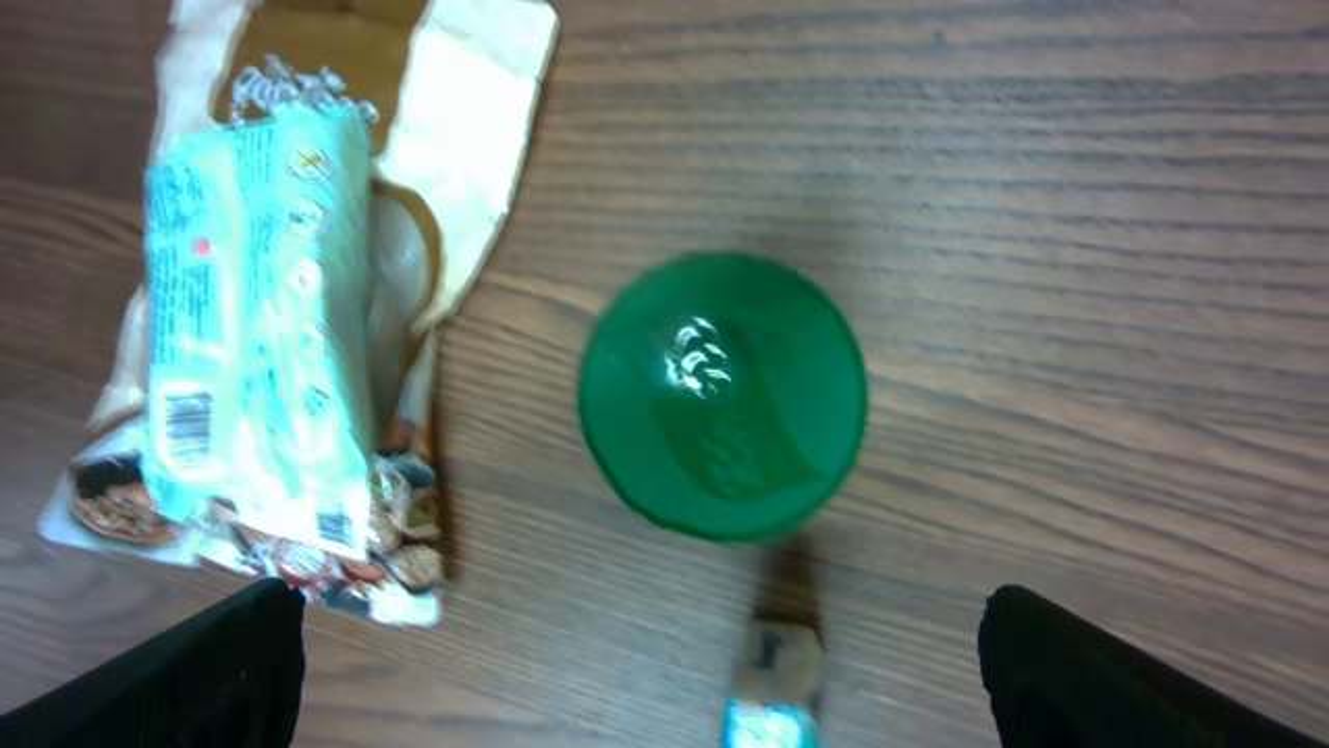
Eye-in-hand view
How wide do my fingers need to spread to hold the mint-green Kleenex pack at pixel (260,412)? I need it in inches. Just about 2.5 inches.
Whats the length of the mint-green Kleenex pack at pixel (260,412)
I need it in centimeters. It's about 13.8 centimeters long.
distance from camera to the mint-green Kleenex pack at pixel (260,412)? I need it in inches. The depth is 7.7 inches.
